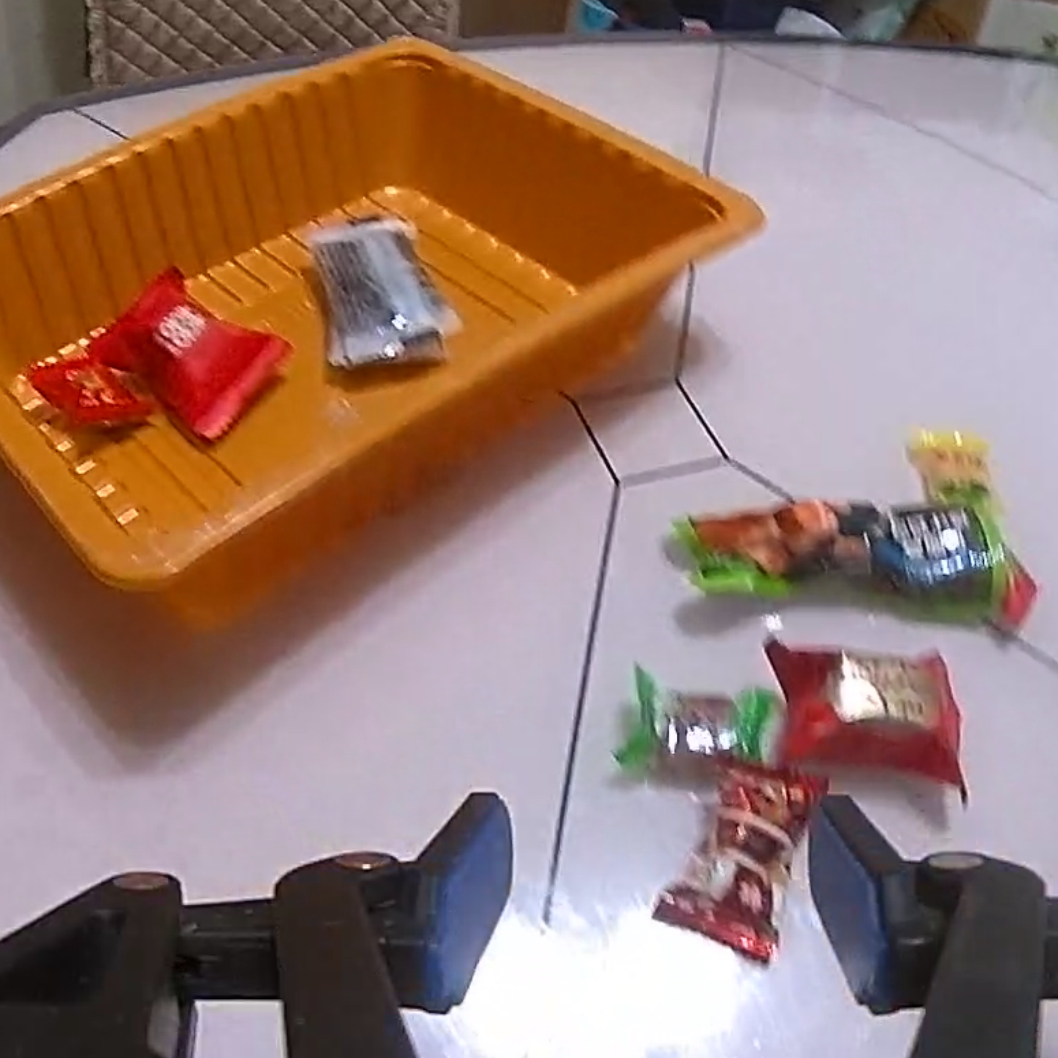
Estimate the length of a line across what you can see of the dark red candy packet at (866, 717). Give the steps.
Actual span ≈ 3.3 cm
Edge pixels: (863, 766), (872, 653)
Span in the image = √((872 - 863)² + (766 - 653)²) = 113 px
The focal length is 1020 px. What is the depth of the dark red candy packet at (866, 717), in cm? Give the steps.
Depth = focal length × actual span / span in the image = 1020 × 3.3 / 113 = 29.8 cm
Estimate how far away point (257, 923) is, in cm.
8.9
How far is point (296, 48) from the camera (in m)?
1.022
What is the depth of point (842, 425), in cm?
40.2
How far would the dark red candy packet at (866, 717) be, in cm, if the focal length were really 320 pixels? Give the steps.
Depth = focal length × actual span / span in the image = 320 × 3.3 / 113 = 9.3 cm
